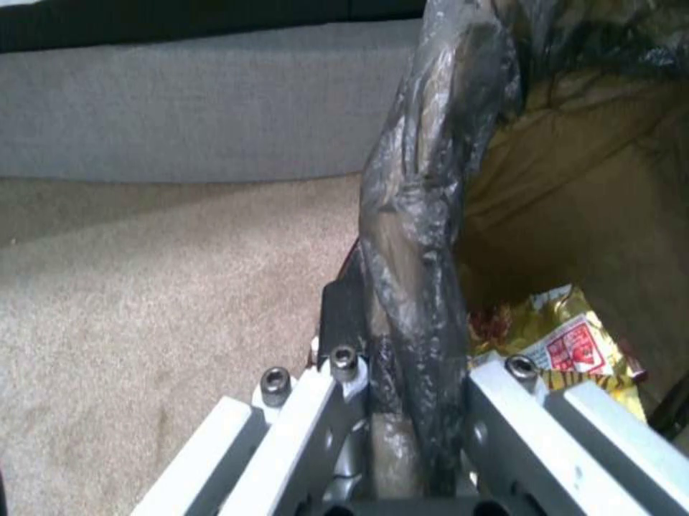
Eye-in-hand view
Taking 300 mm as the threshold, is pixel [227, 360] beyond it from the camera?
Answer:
Yes
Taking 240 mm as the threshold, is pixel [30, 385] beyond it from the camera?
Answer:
Yes
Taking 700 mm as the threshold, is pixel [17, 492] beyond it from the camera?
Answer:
No
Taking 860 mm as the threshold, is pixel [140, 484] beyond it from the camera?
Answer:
No
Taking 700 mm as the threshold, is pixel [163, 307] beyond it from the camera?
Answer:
No
